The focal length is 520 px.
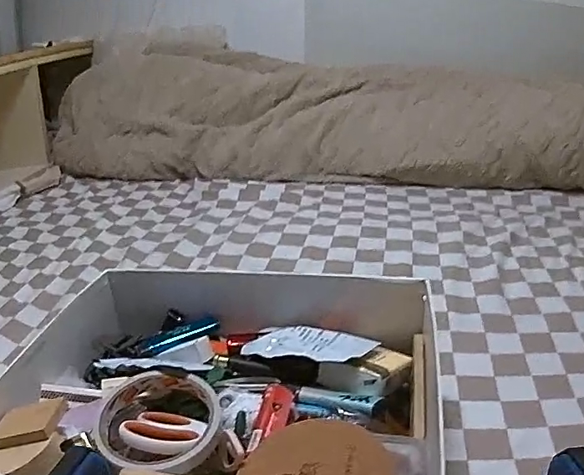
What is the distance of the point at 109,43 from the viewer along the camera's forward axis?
123.9 cm

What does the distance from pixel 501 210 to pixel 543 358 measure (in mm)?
423

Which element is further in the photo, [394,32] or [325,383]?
[394,32]

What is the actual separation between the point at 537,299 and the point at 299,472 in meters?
0.446

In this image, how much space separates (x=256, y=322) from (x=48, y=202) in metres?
0.698

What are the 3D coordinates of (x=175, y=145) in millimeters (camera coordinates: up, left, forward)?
(195, 246, 1058)

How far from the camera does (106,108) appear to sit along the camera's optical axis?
1.091 meters

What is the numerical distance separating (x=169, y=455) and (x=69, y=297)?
0.430m

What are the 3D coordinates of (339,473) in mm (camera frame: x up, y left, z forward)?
(-125, -24, 253)

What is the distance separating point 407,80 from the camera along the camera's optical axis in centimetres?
108.4

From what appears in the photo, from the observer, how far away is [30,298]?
64.5 centimetres

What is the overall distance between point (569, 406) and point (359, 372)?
0.220 m

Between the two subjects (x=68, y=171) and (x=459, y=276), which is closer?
(x=459, y=276)

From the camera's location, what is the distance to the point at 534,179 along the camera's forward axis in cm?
91.6

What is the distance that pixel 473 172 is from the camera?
94.3 centimetres

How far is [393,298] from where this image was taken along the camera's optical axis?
43.3 cm

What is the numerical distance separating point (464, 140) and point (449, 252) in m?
0.331

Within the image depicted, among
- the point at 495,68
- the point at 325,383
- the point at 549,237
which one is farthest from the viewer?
the point at 495,68

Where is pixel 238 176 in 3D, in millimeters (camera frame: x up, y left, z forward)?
(125, 110, 1052)

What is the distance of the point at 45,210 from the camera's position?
931 millimetres

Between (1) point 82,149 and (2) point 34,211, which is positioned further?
(1) point 82,149

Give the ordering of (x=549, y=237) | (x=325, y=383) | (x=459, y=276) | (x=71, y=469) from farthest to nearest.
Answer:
(x=549, y=237), (x=459, y=276), (x=325, y=383), (x=71, y=469)

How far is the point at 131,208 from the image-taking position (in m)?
0.934
